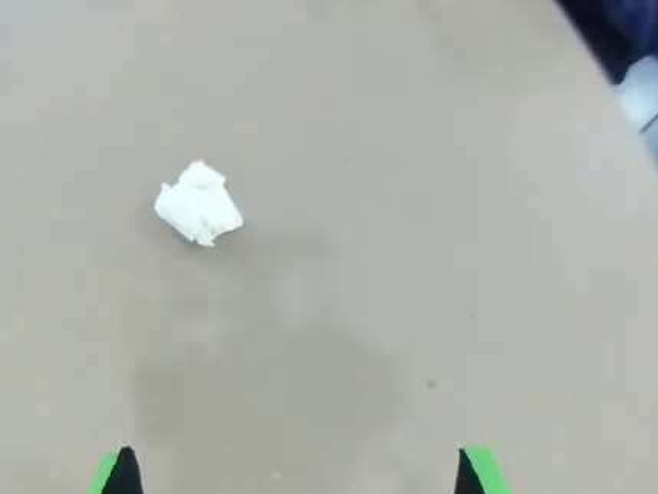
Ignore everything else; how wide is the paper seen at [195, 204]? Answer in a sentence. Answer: Measured across, the paper seen at [195, 204] comes to 3.8 cm.
